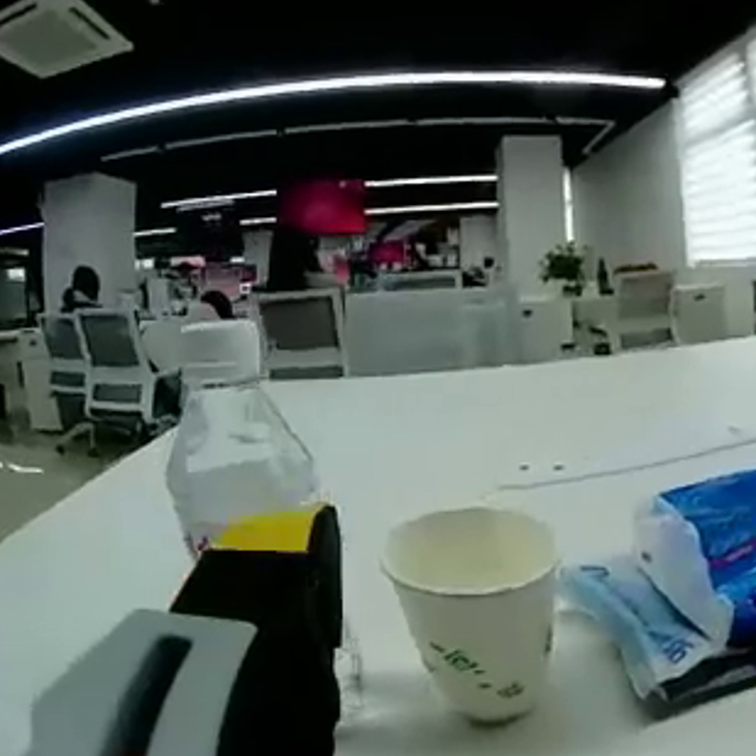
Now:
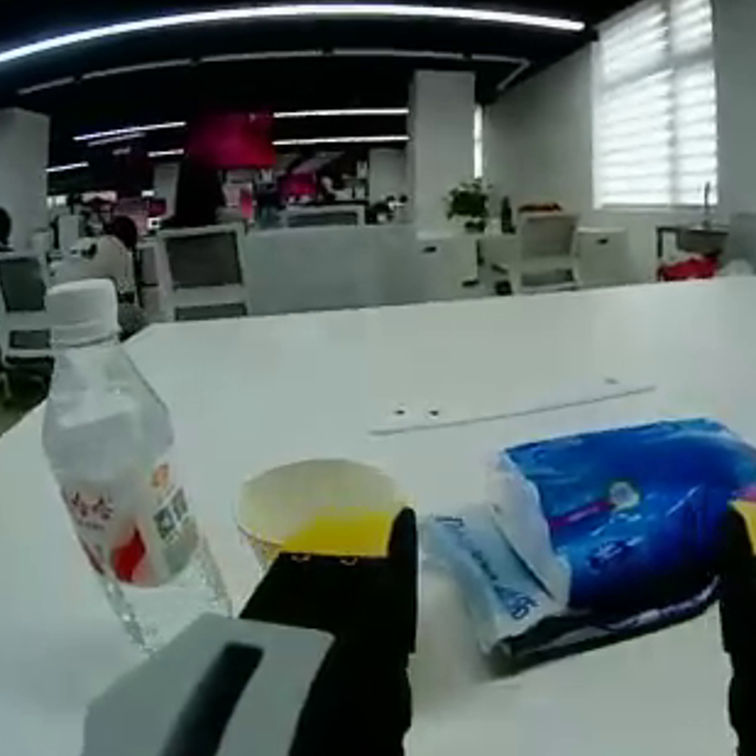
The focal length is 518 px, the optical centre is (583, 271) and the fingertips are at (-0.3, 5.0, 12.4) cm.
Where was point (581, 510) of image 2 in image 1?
[737, 549]
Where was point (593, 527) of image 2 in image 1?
[750, 565]
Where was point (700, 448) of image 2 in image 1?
out of view
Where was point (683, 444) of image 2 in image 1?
out of view
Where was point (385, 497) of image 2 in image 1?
[540, 545]
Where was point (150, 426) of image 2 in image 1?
[291, 474]
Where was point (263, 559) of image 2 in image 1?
[416, 608]
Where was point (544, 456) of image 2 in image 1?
[701, 497]
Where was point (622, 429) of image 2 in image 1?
out of view
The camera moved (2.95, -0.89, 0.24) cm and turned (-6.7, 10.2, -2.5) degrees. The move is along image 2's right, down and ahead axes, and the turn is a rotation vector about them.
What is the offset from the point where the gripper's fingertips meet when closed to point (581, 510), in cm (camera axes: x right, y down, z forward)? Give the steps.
Same point in image 1: (737, 549)
Lens distortion: too large to triangulate
Depth by eye ≈ 23.2 cm
Right of the camera ≈ -0.1 cm
Down from the camera ≈ 11.6 cm
Offset = (right, down, depth) - fingertips = (-0.1, 11.6, 23.2) - (-0.3, 5.0, 12.4) = (0.2, 6.6, 10.8) cm
Is that point where the fingertips would close? no
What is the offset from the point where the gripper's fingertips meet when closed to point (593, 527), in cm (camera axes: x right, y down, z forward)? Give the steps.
Same point in image 1: (750, 565)
Lens distortion: too large to triangulate
Depth by eye ≈ 22.6 cm
Right of the camera ≈ 0.5 cm
Down from the camera ≈ 12.2 cm
Offset = (right, down, depth) - fingertips = (0.5, 12.2, 22.6) - (-0.3, 5.0, 12.4) = (0.8, 7.2, 10.2) cm
Is that point where the fingertips would close? no
